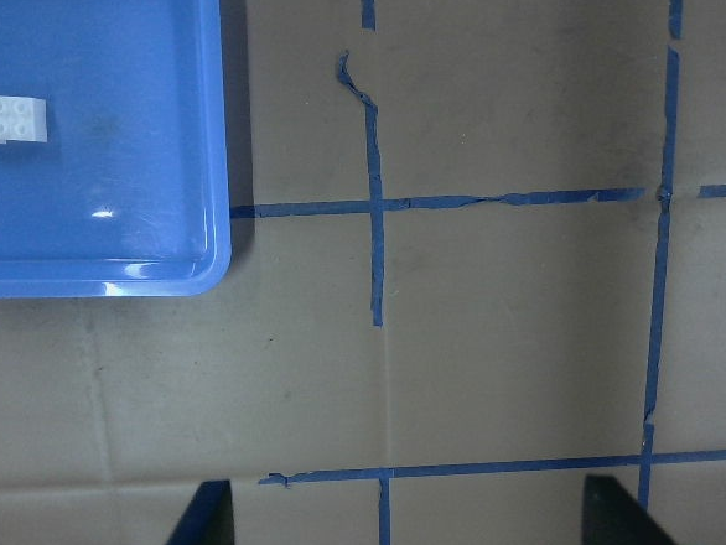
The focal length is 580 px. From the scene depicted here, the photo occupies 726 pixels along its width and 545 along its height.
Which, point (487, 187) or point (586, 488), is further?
point (487, 187)

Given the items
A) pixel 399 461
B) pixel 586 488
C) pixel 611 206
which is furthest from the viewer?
pixel 399 461

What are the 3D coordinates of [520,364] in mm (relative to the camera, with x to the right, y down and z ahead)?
(136, 80, 495)

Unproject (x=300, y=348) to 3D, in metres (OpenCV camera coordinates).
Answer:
(-0.053, 0.065, 0.486)

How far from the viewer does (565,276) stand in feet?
1.58

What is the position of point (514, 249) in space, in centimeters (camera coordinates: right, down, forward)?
(12.6, -1.9, 47.7)

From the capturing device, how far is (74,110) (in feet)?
1.46

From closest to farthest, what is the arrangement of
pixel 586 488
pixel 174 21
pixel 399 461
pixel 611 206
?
pixel 586 488, pixel 174 21, pixel 611 206, pixel 399 461

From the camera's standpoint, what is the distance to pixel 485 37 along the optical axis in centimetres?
44.6

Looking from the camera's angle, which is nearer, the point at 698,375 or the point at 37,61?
the point at 37,61

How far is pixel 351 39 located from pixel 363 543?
0.43 m

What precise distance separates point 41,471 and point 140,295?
0.637 ft

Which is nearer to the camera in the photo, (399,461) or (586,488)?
(586,488)

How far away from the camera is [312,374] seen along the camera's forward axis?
1.610ft

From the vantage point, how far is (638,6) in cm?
44.5

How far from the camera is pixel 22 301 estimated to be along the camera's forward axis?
470 millimetres

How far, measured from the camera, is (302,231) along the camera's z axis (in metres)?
0.47

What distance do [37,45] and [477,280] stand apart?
38.8 centimetres

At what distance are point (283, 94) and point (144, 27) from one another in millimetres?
114

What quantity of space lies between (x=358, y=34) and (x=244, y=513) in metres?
0.42

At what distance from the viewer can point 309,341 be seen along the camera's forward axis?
48.5cm

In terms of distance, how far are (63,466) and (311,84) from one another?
0.38 metres

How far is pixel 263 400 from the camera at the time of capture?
49.3cm
